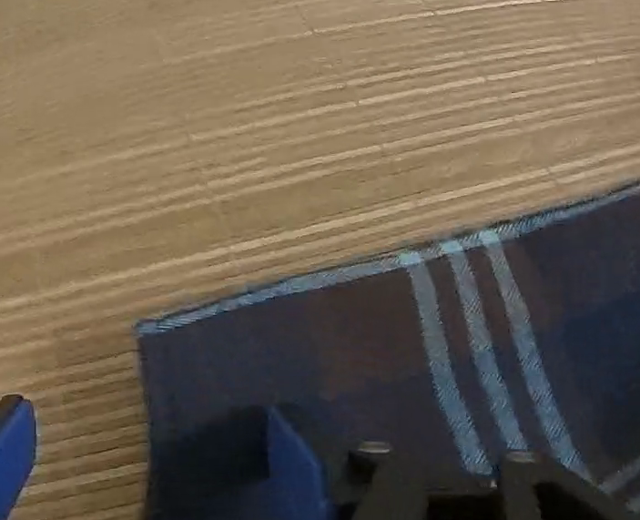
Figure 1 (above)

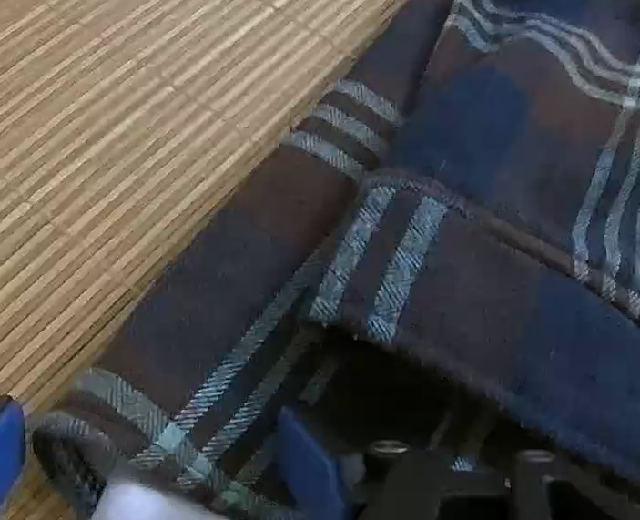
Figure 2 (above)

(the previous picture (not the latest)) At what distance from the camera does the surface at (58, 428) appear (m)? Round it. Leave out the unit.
0.17
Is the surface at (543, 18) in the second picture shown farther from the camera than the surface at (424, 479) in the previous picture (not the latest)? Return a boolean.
True
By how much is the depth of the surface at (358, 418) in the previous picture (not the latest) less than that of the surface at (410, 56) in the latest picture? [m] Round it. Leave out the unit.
0.06
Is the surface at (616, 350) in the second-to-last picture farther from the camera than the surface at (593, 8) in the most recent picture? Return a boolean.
False
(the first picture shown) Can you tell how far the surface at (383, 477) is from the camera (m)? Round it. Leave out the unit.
0.10
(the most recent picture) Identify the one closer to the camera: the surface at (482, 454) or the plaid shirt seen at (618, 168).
surface at (482, 454)
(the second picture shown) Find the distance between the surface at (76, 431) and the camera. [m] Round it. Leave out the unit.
0.14
